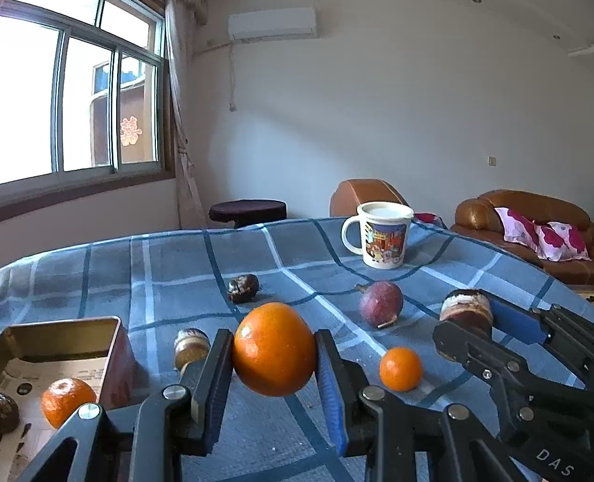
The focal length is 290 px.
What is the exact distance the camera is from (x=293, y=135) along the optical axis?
8.171 feet

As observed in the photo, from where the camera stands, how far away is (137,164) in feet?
6.163

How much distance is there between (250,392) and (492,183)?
3.067 metres

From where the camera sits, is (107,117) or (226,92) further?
(226,92)

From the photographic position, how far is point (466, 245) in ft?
1.451

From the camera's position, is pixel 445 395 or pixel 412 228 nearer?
pixel 445 395

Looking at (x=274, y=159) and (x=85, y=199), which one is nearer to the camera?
(x=85, y=199)

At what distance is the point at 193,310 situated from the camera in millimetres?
325

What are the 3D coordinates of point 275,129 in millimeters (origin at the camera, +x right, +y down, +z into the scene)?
(-174, -1007, 2490)

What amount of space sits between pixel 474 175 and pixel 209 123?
2583mm

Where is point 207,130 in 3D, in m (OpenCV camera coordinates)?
(-0.827, -1.058, 2.521)

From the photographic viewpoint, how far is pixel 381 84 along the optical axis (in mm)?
2279

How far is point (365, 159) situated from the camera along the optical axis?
98.23 inches

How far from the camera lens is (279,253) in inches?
19.10

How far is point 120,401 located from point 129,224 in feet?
6.073

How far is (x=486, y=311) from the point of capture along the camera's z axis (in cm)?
13.3

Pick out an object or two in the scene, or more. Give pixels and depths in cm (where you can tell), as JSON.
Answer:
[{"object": "dark round fruit", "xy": [0, 411]}, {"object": "stool", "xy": [247, 210], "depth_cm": 214.1}, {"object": "white cartoon mug", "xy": [384, 238], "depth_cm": 45.8}, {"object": "purple passion fruit", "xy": [381, 303], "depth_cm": 28.8}]

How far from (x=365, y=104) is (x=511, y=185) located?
1723mm
